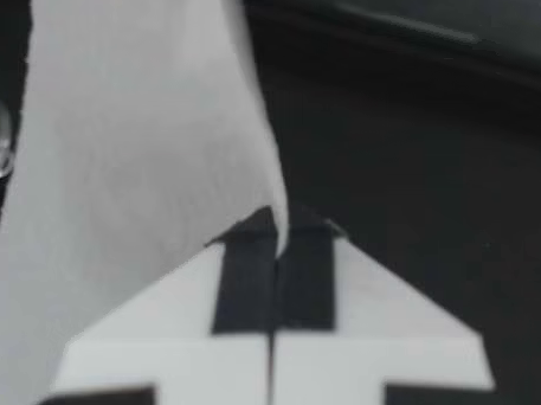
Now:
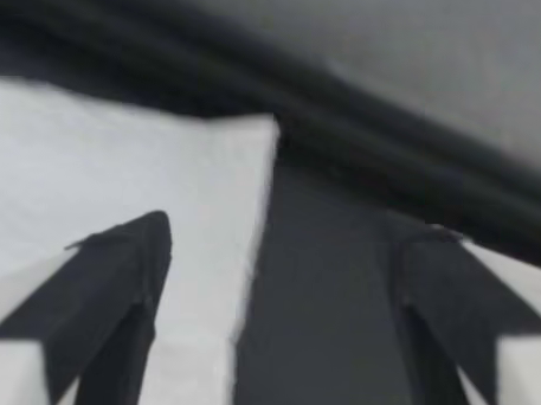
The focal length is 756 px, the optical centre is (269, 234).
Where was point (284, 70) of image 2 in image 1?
[303, 6]
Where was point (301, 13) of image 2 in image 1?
out of view
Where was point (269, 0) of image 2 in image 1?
out of view
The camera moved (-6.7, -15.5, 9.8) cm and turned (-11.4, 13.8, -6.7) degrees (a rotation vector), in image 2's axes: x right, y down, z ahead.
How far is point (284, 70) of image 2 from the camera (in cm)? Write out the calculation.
Match in image 1: (303, 6)
Lens distortion: small
Corrected for the turn = (303, 6) rotated by (11.4, -13.8, 6.7) degrees = (153, -181)
Shift in y = -181 - 70 = -251 px
Pixels from centre = -181 - 234 = -415 px
Depth = (focal length * move down - pixels from centre * move ahead) / shift = (756 * (-15.5) - (-415) * 9.8) / (-251) = (-11718 - (-4067)) / (-251) = -7651 / (-251) = 30.5 cm
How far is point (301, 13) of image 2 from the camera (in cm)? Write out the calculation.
Match in image 1: out of view, so can't triangulate
Estimated depth ~ 29.3 cm
